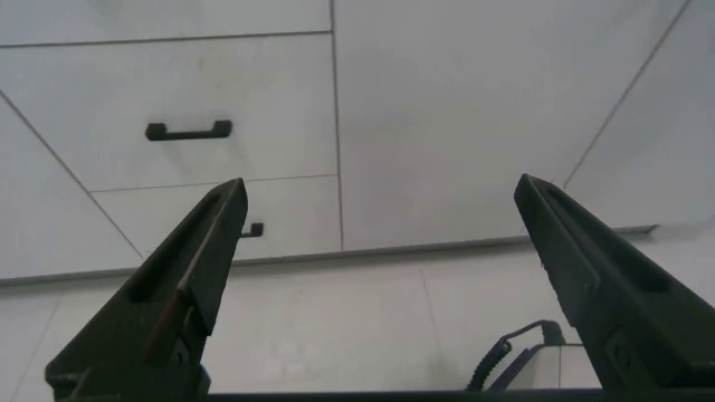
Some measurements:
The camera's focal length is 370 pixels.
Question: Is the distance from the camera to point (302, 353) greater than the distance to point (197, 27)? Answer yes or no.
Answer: Yes

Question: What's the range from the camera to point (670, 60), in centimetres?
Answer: 46.7 centimeters

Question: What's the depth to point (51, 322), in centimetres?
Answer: 71.4 centimeters

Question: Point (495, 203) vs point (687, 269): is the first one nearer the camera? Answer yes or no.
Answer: Yes

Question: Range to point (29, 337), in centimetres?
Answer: 69.8 centimeters

